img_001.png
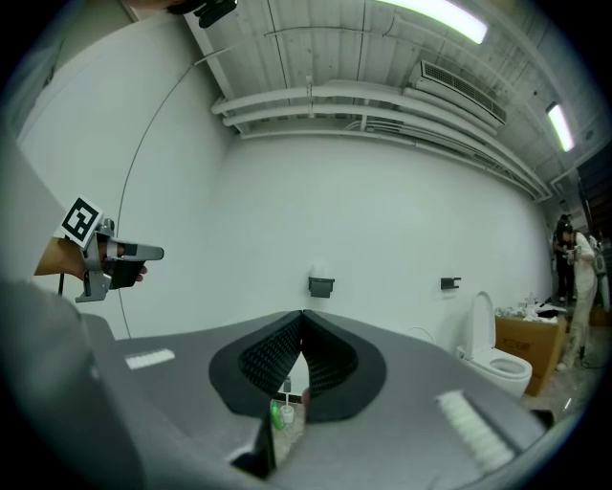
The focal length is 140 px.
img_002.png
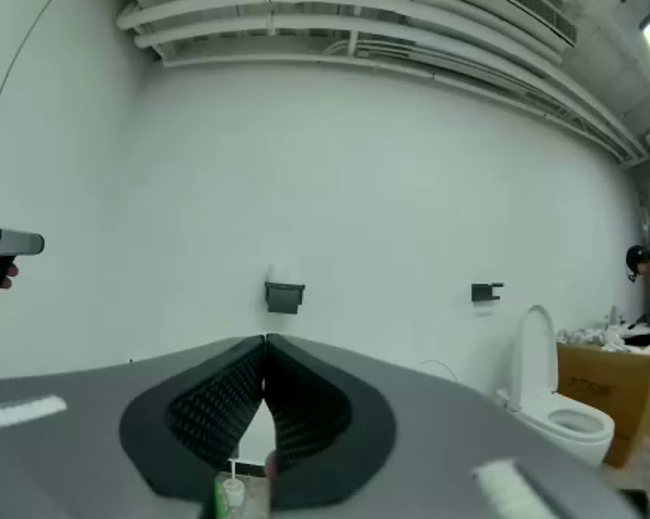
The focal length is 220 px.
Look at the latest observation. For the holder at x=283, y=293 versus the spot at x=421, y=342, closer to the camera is the holder at x=283, y=293.
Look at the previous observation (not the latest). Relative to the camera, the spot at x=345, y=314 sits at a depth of 1.10 metres.
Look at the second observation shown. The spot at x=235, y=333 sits 1.14 metres from the camera.
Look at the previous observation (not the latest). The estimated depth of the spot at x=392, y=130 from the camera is 1.34 metres.
